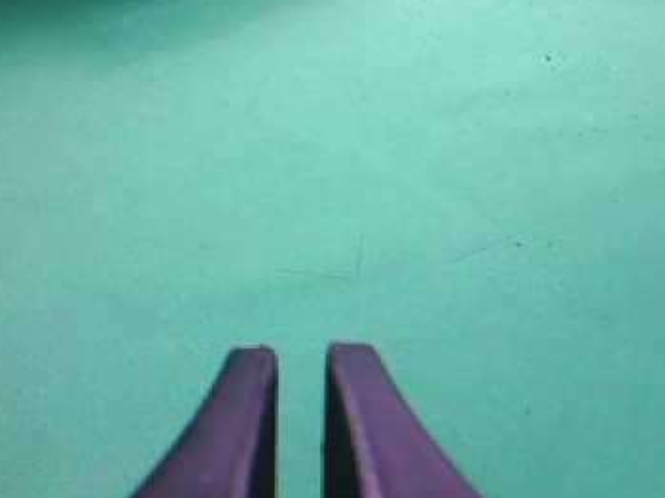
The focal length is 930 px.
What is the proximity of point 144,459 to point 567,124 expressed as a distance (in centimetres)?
24.7

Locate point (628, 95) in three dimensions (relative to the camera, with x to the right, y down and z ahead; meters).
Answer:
(0.140, -0.073, 0.445)

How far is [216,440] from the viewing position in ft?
0.305

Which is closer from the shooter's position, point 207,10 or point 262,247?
point 262,247

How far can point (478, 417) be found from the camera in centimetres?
30.4

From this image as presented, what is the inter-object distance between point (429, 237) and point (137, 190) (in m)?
0.115

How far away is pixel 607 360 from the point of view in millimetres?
327

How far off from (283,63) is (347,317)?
159mm

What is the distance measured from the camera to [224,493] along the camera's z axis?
0.084 m

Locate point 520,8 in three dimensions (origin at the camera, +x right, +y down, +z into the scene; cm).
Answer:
(10.0, -12.9, 49.6)

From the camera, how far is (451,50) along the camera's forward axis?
0.459 metres

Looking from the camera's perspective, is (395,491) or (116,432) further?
(116,432)

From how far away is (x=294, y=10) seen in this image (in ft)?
1.551

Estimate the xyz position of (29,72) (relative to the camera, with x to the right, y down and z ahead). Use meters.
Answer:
(-0.137, -0.079, 0.411)

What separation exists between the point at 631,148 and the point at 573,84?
0.050 meters

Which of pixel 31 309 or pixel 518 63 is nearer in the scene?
pixel 31 309

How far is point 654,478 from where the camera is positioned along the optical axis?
29.6cm

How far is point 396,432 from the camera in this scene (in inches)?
3.78

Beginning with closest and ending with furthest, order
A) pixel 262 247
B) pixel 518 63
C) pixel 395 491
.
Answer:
pixel 395 491 → pixel 262 247 → pixel 518 63

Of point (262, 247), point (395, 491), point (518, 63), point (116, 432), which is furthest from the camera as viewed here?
point (518, 63)

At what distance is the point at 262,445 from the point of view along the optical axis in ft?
0.316

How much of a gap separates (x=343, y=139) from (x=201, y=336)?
12.5 cm

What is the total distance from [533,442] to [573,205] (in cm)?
11.9
